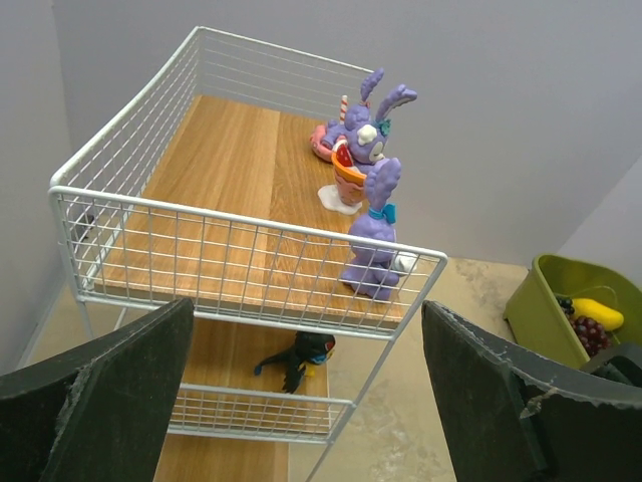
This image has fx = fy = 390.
Estimate the camera's range to pixel x=32, y=157. [inches] Roughly is fine.
=> Maybe 23 inches.
How far does pixel x=482, y=139 lie from the point of view of this shot (inches)? Roughly is fine.
=> Its depth is about 32 inches.
depth of pixel x=86, y=18 relative to pixel x=247, y=158, how much more
[inches] Roughly is fine.
=> Estimated 9 inches.
